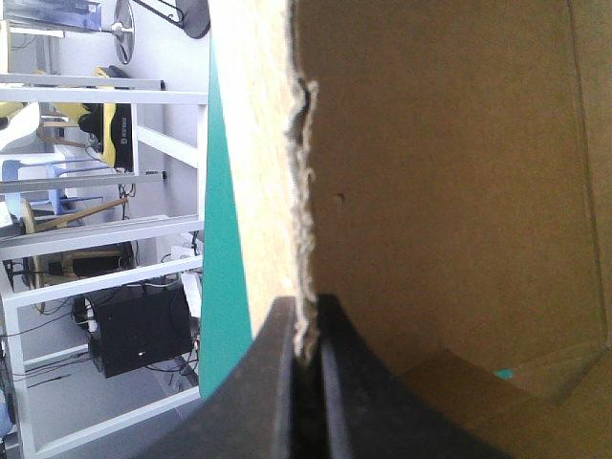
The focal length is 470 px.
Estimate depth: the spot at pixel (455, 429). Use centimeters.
Roughly 6.3 centimeters

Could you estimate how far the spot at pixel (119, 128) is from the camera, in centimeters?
Roughly 359.1 centimeters

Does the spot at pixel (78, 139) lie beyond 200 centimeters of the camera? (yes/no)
Yes

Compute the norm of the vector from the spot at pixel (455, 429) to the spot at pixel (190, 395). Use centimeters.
Roughly 339.9 centimeters

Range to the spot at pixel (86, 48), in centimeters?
Roughly 456.7 centimeters

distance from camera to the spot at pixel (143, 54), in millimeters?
Roughly 3650 millimeters

